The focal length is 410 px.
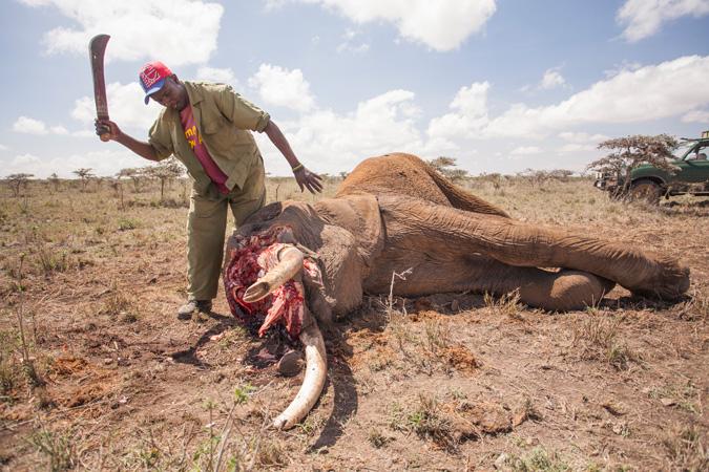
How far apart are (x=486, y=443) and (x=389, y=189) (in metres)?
2.86

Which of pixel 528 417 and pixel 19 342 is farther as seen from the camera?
pixel 19 342

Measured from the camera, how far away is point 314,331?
271 cm

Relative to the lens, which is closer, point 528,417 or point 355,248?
point 528,417

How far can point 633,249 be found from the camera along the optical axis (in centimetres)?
384

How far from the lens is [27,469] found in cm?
188

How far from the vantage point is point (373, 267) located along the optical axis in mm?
3953

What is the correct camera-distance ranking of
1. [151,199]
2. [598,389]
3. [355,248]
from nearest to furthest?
[598,389], [355,248], [151,199]

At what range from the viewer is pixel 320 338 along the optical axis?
267 cm

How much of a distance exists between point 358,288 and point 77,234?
716 centimetres

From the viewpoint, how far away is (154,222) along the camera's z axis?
9.68 meters

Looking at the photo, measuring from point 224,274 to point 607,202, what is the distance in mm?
11865

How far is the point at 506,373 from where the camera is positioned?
2672 millimetres

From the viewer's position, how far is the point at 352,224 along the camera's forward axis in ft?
12.9

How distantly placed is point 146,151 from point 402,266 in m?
2.76

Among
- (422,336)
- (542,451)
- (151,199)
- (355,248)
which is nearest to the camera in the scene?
(542,451)

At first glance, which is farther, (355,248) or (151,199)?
(151,199)

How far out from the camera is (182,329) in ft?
11.7

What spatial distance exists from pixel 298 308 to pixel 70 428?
1362mm

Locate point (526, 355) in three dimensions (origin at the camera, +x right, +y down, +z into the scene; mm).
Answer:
(1240, 858, 2924)

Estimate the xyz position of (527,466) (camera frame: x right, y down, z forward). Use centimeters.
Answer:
(79, 105, 184)

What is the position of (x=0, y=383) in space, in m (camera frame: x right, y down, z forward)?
(-2.19, 0.91, 2.51)

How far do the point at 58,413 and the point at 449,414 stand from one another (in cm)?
219
